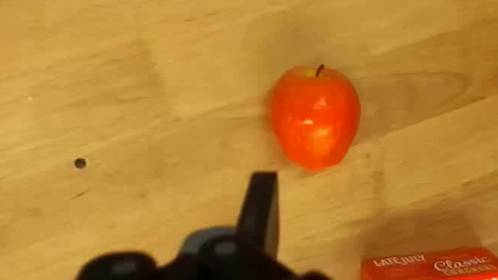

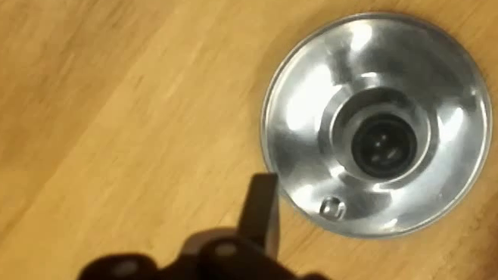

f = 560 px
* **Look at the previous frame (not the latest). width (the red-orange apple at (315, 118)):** 0.080 m
